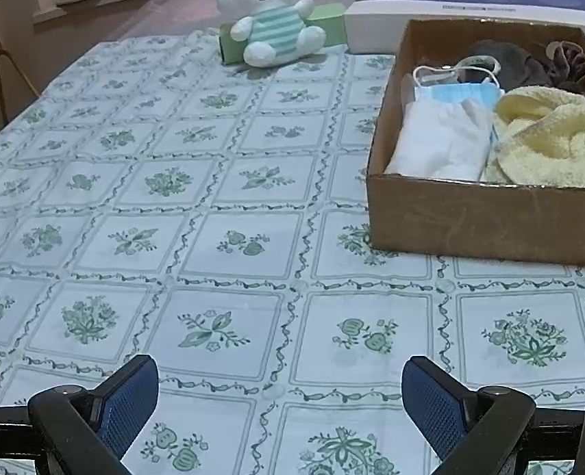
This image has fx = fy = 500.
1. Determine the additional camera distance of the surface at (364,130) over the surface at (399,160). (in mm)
121 mm
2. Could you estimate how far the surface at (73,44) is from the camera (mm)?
1635 mm
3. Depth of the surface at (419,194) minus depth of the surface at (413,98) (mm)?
-132 mm
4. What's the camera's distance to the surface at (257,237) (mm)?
401 mm
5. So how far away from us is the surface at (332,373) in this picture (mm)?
296 mm
